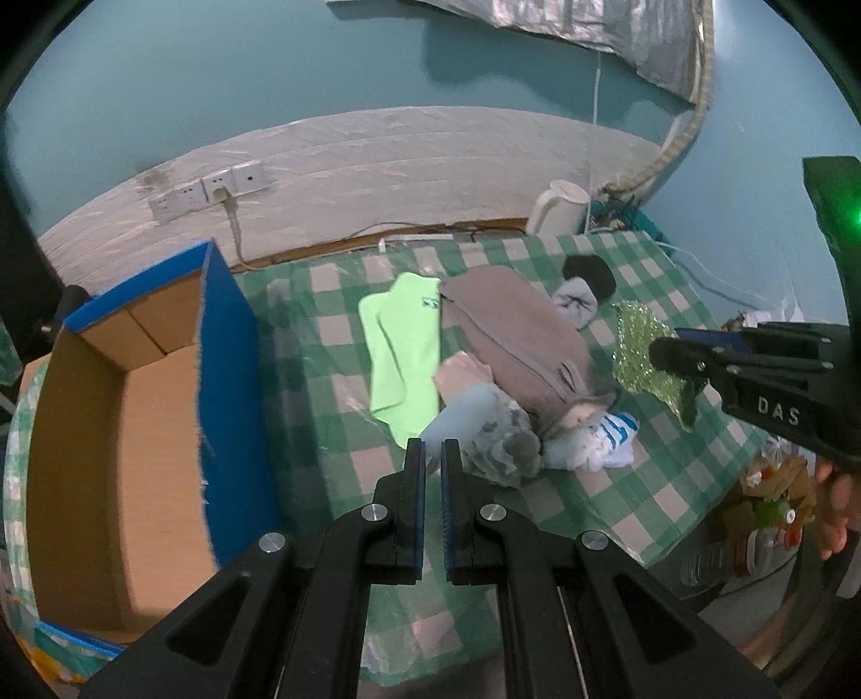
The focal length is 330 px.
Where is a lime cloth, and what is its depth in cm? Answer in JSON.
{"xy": [399, 319], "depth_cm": 32.9}
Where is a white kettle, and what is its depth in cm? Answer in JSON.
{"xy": [560, 209], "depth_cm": 77.1}
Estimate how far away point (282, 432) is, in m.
0.25
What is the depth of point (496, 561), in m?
0.07
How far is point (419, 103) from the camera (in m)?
0.61
